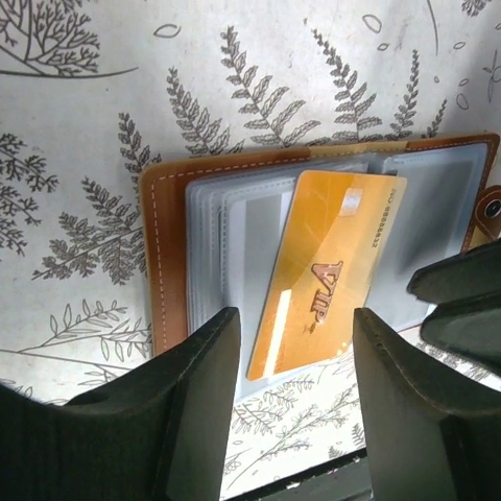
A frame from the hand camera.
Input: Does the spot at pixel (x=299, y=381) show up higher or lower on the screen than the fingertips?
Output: Lower.
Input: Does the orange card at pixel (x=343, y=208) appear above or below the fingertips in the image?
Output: Above.
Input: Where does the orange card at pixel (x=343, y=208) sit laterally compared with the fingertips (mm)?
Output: Right 16 mm.
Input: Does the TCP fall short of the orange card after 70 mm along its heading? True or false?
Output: False.
